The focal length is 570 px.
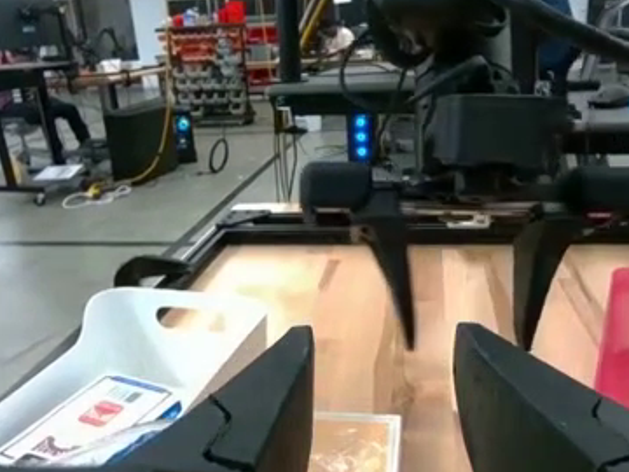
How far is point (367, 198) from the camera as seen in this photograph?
296mm

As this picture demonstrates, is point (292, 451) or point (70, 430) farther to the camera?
point (70, 430)

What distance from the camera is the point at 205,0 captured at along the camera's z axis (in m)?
5.060

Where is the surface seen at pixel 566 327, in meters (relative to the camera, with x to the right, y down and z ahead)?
(0.221, 0.080, 0.483)

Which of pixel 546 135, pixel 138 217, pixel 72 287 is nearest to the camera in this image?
pixel 546 135

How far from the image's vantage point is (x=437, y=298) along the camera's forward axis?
0.555 meters

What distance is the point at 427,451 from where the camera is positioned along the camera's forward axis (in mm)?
355

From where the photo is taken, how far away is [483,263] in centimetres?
62.2

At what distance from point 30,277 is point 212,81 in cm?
295.5

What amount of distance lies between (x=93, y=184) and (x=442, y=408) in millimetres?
4055

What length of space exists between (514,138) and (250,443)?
8.56 inches

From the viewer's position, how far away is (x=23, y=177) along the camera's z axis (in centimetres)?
403.3

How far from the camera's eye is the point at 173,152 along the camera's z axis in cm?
448.8

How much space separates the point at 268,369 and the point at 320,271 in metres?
0.553

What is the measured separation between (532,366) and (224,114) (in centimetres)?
550.1

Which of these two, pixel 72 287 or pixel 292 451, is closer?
pixel 292 451

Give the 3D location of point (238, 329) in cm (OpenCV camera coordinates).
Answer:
(-5.3, 6.5, 39.7)

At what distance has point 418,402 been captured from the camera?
15.82 inches

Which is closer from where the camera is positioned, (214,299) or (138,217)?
(214,299)

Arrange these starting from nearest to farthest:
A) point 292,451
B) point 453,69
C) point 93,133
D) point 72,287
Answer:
point 292,451 → point 453,69 → point 72,287 → point 93,133

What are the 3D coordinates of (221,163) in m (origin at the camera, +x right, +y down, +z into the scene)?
(-0.753, -0.587, 4.653)

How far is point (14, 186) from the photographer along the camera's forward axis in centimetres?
390.7

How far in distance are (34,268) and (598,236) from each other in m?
2.882
